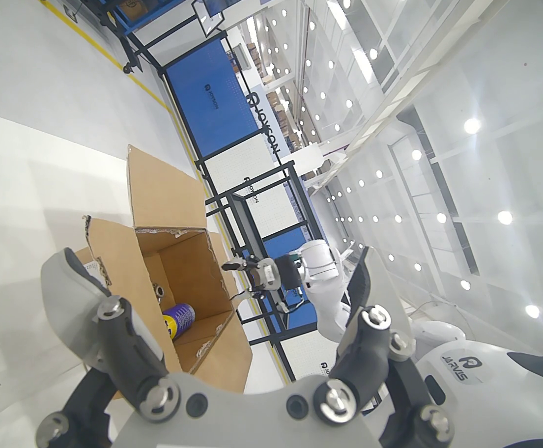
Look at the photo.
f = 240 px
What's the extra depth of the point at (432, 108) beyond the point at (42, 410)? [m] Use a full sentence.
Measured from the camera, the point at (432, 108) sits behind the point at (42, 410) by 4.417 metres.
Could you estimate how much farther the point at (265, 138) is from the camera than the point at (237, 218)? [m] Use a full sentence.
The point at (265, 138) sits deeper in the scene than the point at (237, 218), by 2.241 metres.
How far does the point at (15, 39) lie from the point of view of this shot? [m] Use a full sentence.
From the lens, the point at (15, 39) is about 1.096 metres away.
